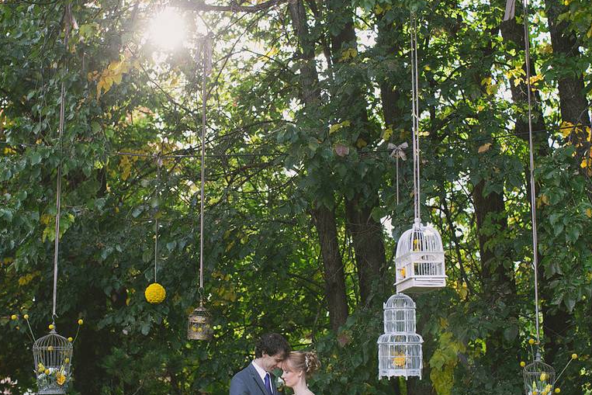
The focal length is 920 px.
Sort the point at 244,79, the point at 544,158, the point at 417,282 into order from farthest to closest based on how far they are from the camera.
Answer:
the point at 244,79, the point at 544,158, the point at 417,282

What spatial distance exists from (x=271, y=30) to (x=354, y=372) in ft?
12.2

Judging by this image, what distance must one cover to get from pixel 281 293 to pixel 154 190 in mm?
2667

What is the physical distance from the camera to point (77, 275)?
8.29 metres

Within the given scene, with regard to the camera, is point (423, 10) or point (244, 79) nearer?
point (423, 10)

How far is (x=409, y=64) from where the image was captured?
712 centimetres

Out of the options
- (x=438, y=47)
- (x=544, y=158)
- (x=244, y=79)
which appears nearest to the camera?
(x=544, y=158)

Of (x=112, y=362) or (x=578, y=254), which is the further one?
(x=112, y=362)

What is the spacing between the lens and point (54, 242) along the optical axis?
25.9ft

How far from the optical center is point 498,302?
6.55 metres

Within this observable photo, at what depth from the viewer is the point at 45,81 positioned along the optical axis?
22.5ft

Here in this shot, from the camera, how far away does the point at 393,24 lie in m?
7.53

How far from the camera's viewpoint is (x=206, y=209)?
7991mm

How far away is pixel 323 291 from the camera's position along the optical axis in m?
9.53

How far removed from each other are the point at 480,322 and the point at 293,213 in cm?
168

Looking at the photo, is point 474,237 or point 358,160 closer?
point 358,160

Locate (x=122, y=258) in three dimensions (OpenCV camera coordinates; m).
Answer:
(-1.47, 0.51, 7.83)

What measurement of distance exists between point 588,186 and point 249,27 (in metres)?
3.71

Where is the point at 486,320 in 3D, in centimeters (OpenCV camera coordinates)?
(130, 84, 630)

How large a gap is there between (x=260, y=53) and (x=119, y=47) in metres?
2.75

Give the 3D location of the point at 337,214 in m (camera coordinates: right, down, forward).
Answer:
(0.40, 0.17, 8.99)

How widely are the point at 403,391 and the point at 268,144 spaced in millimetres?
4271

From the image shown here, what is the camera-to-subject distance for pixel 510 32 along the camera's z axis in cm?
843
